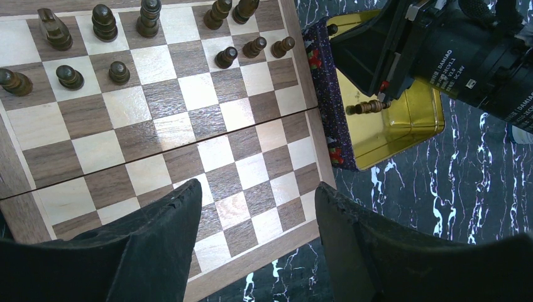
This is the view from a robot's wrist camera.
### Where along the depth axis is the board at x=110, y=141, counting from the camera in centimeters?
21.7 cm.

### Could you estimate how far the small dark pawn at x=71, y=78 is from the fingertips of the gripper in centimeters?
15.1 cm.

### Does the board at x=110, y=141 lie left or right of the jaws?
Left.

